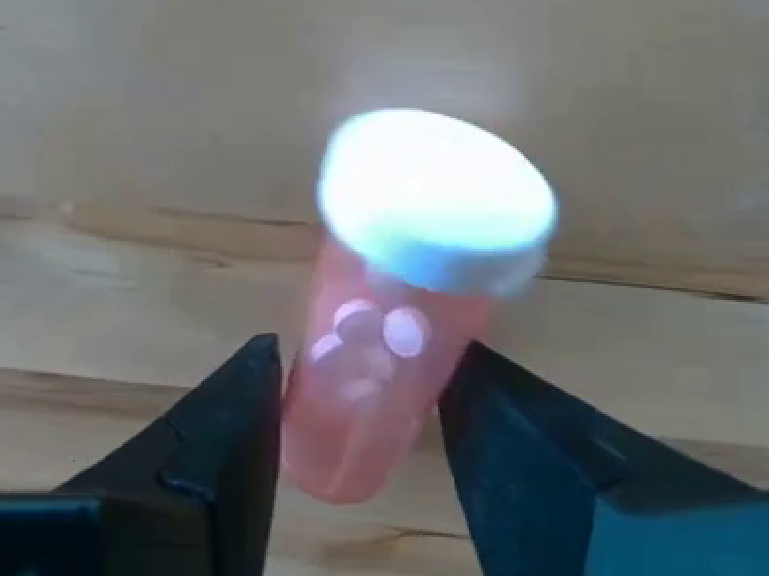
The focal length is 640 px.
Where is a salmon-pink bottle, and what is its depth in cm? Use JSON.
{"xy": [359, 385], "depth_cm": 9.0}
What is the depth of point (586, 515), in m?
0.061
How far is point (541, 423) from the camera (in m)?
0.073
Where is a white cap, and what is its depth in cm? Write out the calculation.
Location: (432, 200)
Endpoints: (324, 157), (542, 244)
Apparent size = √((542 - 324)² + (244 - 157)²) = 235 px
Physical size ≈ 3.1 cm
Depth = focal length · physical size / apparent size = 640 · 3.1 / 235 = 8.4 cm
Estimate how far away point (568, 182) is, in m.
0.088
